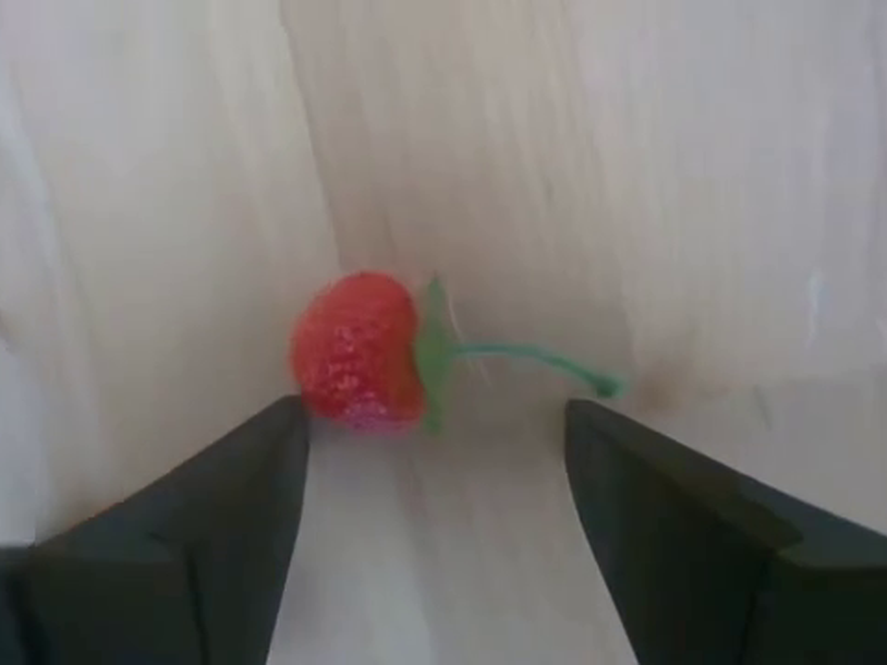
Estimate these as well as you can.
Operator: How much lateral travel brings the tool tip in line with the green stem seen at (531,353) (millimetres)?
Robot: 14 to the right
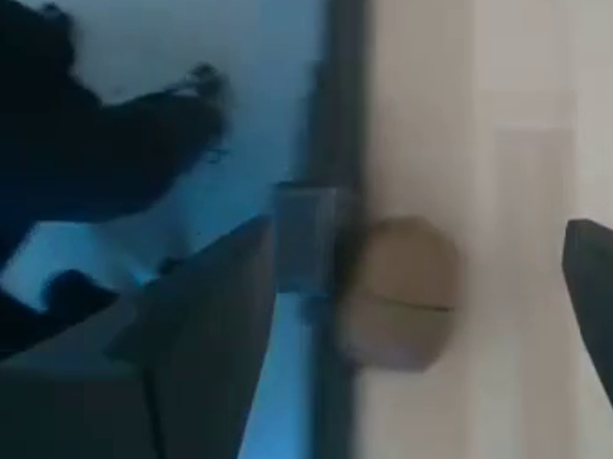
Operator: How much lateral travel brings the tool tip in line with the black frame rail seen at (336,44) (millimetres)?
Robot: 32 to the left
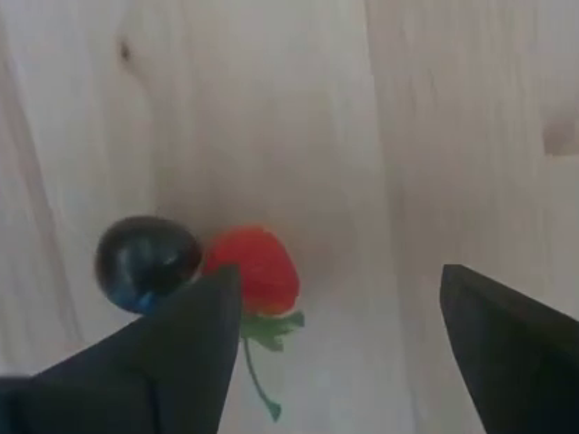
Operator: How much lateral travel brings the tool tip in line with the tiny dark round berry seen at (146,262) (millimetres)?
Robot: 49 to the left
